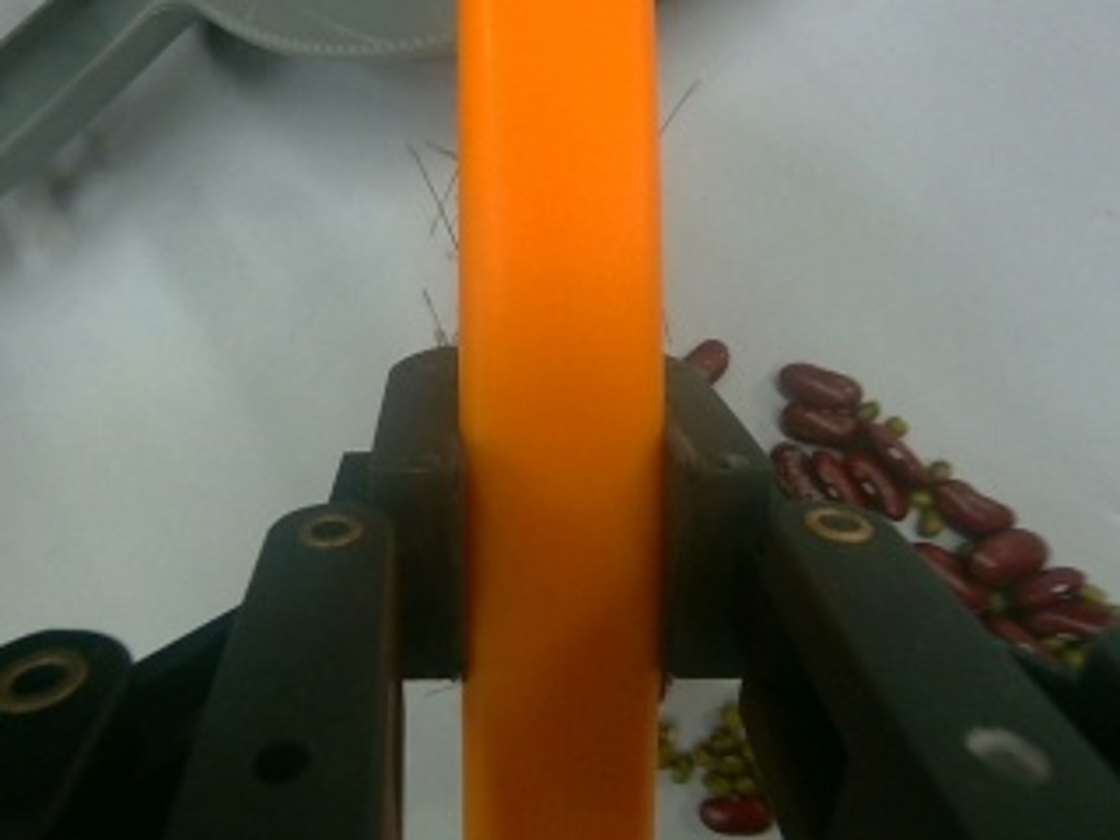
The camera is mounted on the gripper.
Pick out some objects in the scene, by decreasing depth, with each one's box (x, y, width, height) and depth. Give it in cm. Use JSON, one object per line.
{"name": "red kidney bean", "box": [682, 340, 50, 45], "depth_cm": 16.4}
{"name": "red kidney bean", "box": [770, 441, 56, 59], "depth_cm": 15.8}
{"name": "red kidney bean", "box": [777, 364, 84, 46], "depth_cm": 15.7}
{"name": "red kidney bean", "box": [780, 402, 78, 46], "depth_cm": 15.7}
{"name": "red kidney bean", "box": [808, 452, 56, 56], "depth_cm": 15.5}
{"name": "red kidney bean", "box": [861, 420, 67, 66], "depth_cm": 15.3}
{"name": "red kidney bean", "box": [844, 452, 66, 70], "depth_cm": 15.2}
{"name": "red kidney bean", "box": [934, 480, 81, 59], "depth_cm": 14.8}
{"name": "red kidney bean", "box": [914, 542, 80, 70], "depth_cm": 14.7}
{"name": "red kidney bean", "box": [970, 528, 80, 56], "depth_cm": 14.4}
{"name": "red kidney bean", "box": [1008, 567, 77, 42], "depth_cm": 14.1}
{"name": "red kidney bean", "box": [1018, 602, 98, 38], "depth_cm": 13.9}

